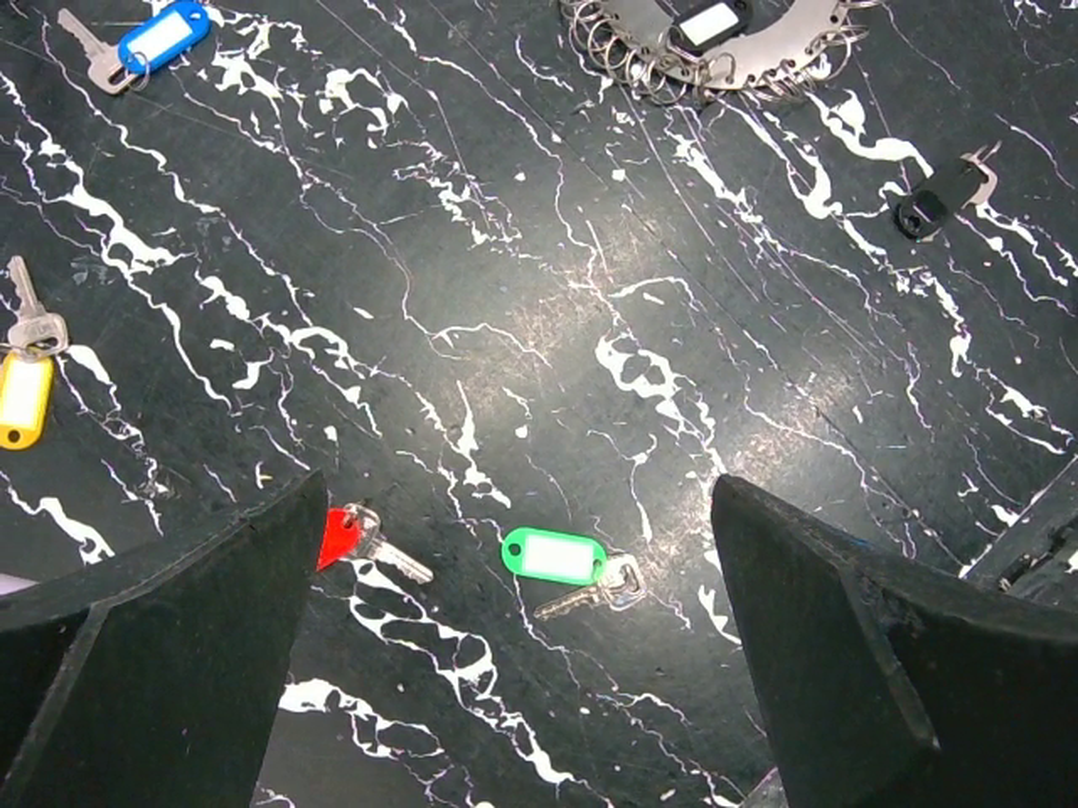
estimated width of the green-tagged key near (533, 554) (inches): 0.9
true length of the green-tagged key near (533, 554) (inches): 1.9
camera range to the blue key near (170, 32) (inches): 12.8
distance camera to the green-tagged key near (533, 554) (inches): 12.1
